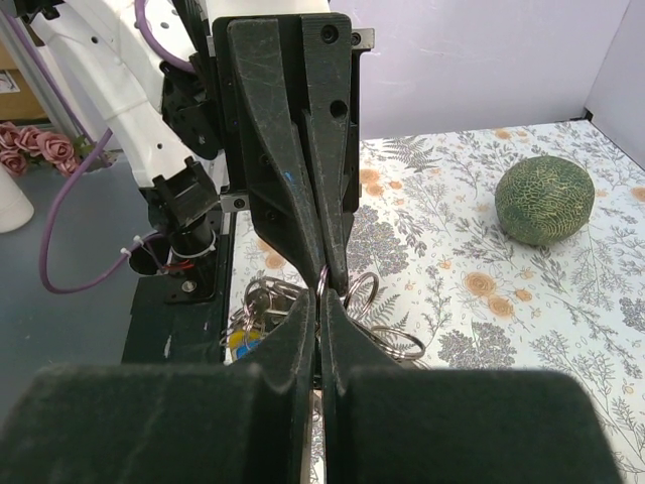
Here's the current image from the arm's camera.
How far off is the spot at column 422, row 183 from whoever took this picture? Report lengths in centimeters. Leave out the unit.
68.2
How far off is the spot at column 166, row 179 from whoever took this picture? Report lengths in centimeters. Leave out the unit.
47.0
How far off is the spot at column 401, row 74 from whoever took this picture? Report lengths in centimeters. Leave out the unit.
75.8
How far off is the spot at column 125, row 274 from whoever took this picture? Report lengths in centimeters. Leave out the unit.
57.1
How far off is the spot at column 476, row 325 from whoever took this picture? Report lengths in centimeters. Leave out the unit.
48.6
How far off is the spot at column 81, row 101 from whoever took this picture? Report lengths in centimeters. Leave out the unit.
70.6
